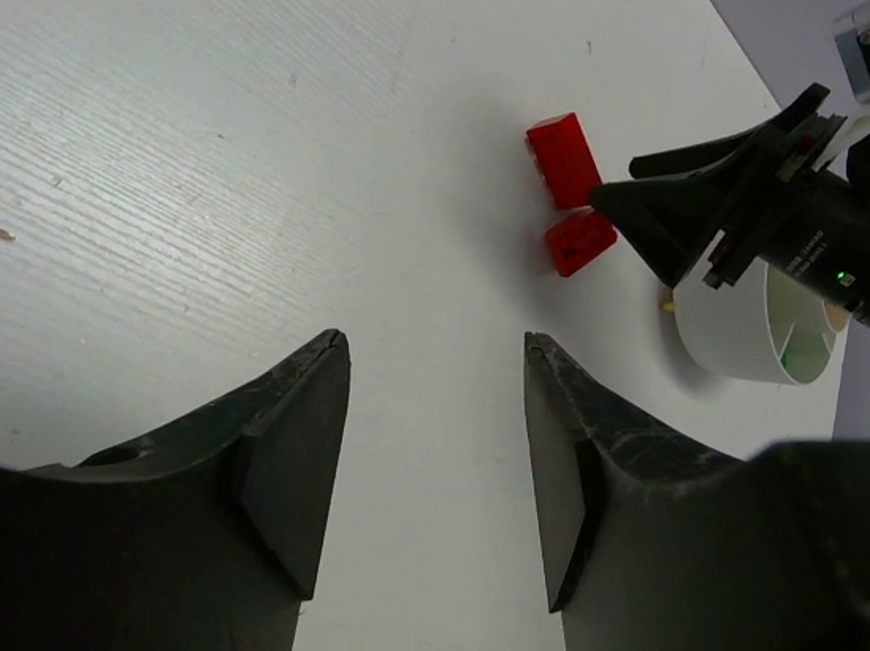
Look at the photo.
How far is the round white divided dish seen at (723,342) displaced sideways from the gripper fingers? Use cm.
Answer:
right by 21.7
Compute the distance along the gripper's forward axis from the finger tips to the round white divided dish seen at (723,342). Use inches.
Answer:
7.6
